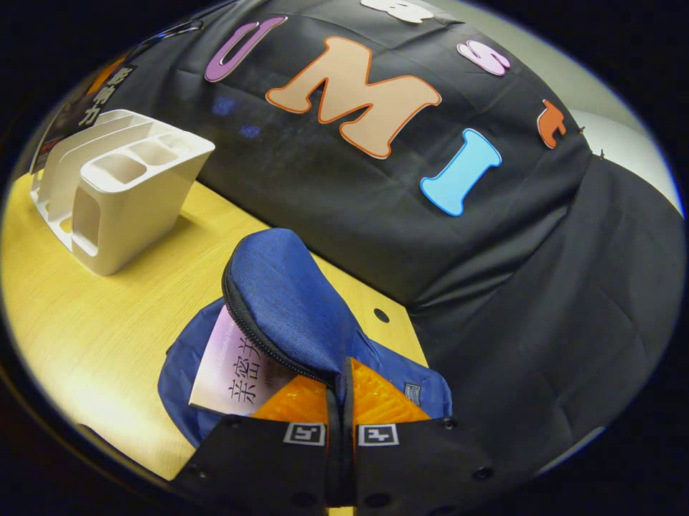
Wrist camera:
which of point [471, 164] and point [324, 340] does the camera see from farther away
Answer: Point [471, 164]
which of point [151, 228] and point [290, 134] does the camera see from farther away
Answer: Point [290, 134]
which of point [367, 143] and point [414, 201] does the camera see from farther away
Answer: Point [414, 201]
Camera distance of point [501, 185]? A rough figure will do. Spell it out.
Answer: Five hundred fifty-one millimetres
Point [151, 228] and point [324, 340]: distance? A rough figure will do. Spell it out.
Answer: Three hundred twenty-three millimetres
